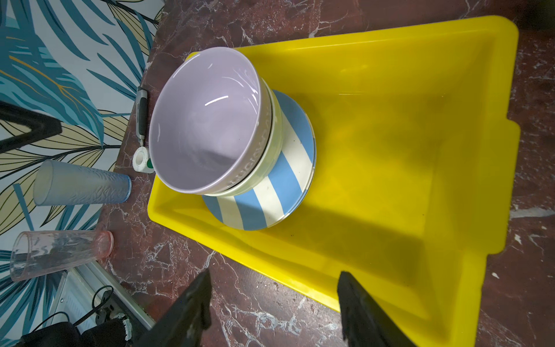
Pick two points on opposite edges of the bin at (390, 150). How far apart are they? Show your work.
Real span ≈ 24.3 cm
Edges: (304, 294), (386, 29)
Span in the image = sqrt((386 - 304)^2 + (294 - 29)^2) = 277 px
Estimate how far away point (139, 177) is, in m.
0.473
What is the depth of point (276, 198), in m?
0.266
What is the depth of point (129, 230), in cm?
45.9
